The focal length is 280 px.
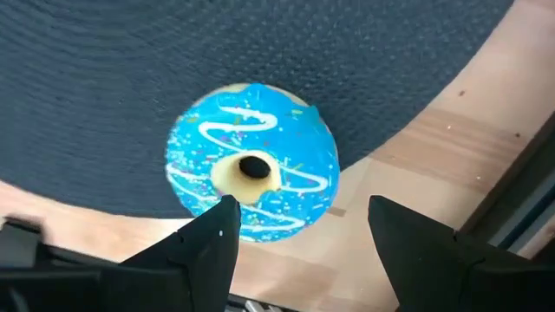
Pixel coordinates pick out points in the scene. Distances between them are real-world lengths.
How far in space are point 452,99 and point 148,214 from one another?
0.178 metres

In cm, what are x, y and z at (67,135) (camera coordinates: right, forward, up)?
(-11.4, 15.2, 1.2)

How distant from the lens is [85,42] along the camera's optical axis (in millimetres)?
129

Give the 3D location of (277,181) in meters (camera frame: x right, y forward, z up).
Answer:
(-0.001, 0.125, -0.011)

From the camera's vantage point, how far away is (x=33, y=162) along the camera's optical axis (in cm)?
16.1

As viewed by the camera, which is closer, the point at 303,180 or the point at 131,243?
the point at 303,180

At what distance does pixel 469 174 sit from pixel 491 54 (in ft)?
0.204

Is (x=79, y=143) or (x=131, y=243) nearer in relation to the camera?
(x=79, y=143)

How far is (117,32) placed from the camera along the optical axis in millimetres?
127

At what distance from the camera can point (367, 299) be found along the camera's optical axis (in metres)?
0.201

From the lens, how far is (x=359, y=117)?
13.6cm

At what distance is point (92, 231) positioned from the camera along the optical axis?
0.617ft

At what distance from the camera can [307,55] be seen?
0.412 ft

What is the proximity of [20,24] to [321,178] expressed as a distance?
0.153 metres

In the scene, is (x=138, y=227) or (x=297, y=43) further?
(x=138, y=227)

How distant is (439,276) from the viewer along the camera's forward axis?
67 mm
